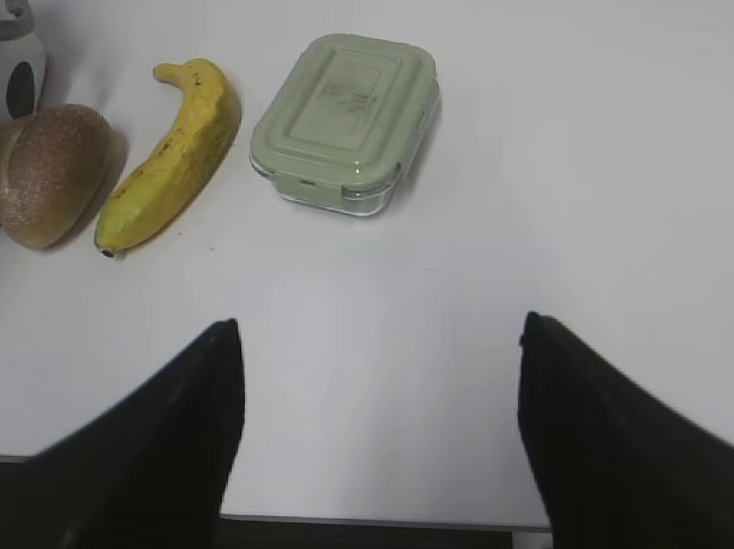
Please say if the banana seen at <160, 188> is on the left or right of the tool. left
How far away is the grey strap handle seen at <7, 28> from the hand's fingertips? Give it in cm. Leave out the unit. 43.6
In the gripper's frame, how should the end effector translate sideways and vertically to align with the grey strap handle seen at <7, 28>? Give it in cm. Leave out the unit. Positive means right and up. (-25.5, 3.2)
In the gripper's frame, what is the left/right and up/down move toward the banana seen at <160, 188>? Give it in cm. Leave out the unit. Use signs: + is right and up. (-14.6, -6.7)
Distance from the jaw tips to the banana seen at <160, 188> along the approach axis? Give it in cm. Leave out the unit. 29.1
